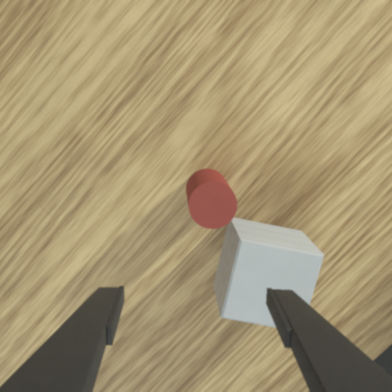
### What's the length of the vector from the cylinder at (210, 199) to the cube at (262, 268)?
(a) 2.3 centimetres
(b) 4.9 centimetres
(b)

### How far do you reckon the surface at (156, 376) is from the surface at (381, 255)?
(a) 17.6 centimetres
(b) 3.7 centimetres
(c) 8.1 centimetres
(a)

### closer to camera: the cylinder at (210, 199) or the surface at (156, 376)?
(a) the cylinder at (210, 199)
(b) the surface at (156, 376)
(a)

### Would you say the cube at (262, 268) sits under 20 centimetres away from the camera?
(a) Yes
(b) No
(b)

### Is it the case that the surface at (296, 391) is closer to the camera than the surface at (153, 90)?
(a) Yes
(b) No
(b)

### Work out how far the surface at (259, 250) is from the camera's viewpoint.
(a) 51.2 centimetres
(b) 26.0 centimetres
(c) 13.2 centimetres
(d) 100.9 centimetres
(b)

